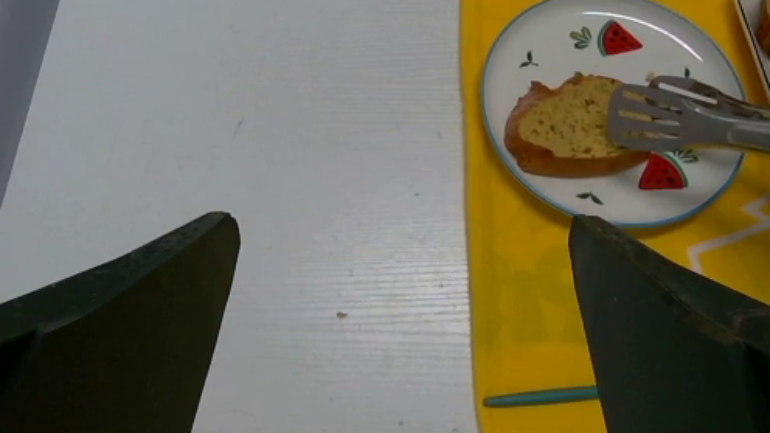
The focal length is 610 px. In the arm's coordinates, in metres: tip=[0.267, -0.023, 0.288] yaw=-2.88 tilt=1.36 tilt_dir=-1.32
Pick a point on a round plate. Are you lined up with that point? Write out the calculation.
Round plate: pixel (686, 58)
Where the gripper would land if lowered vertically: (394, 379)
Error right in the picture ~ 0.230 m
Error up in the picture ~ 0.245 m
Picture right, in the arm's axes = (cos(yaw), sin(yaw)) = (cos(-2.88), sin(-2.88)) = (-0.966, -0.259)
Picture up, in the arm's axes = (-sin(yaw), cos(yaw)) = (0.259, -0.966)
Move = error right * picture right + error up * picture up = 0.230 * (-0.966, -0.259) + 0.245 * (0.259, -0.966) = (-0.159, -0.296) m
New position = tip + move = (0.267, -0.023) + (-0.159, -0.296) = (0.108, -0.319) m
Distance to move = sqrt((-0.159)**2 + (-0.296)**2) = 0.336 m
Lined up (within 0.02 m)? 0.336 >= 0.02, so no
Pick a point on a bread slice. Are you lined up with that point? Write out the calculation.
Bread slice: pixel (565, 121)
Where the gripper would land if lowered vertically: (394, 379)
Error right in the picture ~ 0.118 m
Error up in the picture ~ 0.171 m
Picture right, in the arm's axes = (cos(yaw), sin(yaw)) = (cos(-2.88), sin(-2.88)) = (-0.966, -0.259)
Picture up, in the arm's axes = (-sin(yaw), cos(yaw)) = (0.259, -0.966)
Move = error right * picture right + error up * picture up = 0.118 * (-0.966, -0.259) + 0.171 * (0.259, -0.966) = (-0.070, -0.196) m
New position = tip + move = (0.267, -0.023) + (-0.070, -0.196) = (0.197, -0.219) m
Distance to move = sqrt((-0.070)**2 + (-0.196)**2) = 0.208 m
Lined up (within 0.02 m)? 0.208 >= 0.02, so no
